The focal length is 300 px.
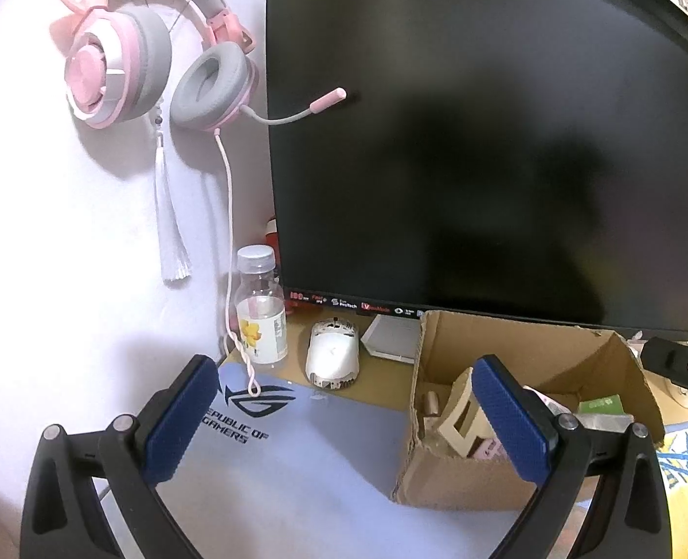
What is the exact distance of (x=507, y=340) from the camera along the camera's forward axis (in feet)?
0.870

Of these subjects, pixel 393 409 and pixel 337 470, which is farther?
pixel 393 409

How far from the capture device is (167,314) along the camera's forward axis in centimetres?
30.0

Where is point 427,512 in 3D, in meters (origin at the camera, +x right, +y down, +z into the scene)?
(0.069, 0.196, 0.190)

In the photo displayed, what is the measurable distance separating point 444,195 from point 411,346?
0.191 metres

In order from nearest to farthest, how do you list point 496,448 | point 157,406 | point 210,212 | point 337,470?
point 157,406 → point 496,448 → point 337,470 → point 210,212

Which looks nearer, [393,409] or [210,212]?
[393,409]

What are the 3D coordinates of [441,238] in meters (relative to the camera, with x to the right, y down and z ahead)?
(0.084, -0.035, 0.249)

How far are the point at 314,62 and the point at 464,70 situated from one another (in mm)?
116

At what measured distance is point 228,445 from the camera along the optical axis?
0.248 m

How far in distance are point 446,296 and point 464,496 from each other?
0.181 metres

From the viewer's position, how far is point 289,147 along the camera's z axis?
0.782 feet

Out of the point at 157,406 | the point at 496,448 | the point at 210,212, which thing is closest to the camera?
the point at 157,406

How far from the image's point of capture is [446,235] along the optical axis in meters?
0.247

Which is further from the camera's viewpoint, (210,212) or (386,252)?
(210,212)

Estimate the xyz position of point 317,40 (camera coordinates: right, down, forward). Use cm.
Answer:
(-2.1, -18.7, 18.1)

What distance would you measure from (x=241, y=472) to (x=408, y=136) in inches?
12.61

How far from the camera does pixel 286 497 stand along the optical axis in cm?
20.6

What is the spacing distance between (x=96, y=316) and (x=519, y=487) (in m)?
0.372

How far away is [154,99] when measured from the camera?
0.514 ft

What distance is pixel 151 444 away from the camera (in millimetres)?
58

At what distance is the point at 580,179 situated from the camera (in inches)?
7.26

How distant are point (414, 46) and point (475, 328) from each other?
252 mm
